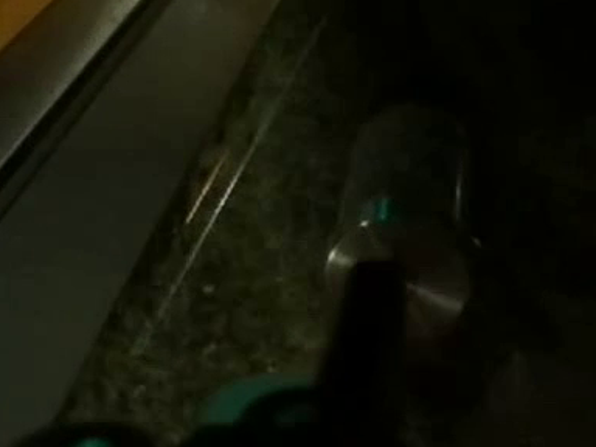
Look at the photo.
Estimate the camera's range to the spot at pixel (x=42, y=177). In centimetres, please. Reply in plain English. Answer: In this image, the depth of the spot at pixel (x=42, y=177) is roughly 80.6 cm.
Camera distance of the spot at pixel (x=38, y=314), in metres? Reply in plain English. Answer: Measured from the camera, the spot at pixel (x=38, y=314) is 0.700 m away.
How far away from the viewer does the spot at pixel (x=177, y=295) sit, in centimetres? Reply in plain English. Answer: The z-distance from the camera to the spot at pixel (x=177, y=295) is 46.2 cm.
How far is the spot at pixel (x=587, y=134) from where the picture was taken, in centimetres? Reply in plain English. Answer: From the viewpoint of this photo, the spot at pixel (x=587, y=134) is 40.5 cm away.
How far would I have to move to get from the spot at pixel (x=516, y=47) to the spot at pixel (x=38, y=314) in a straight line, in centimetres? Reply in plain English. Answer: The distance from the spot at pixel (x=516, y=47) to the spot at pixel (x=38, y=314) is 39.8 cm.
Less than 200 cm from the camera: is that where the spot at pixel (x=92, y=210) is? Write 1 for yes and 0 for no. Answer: 1
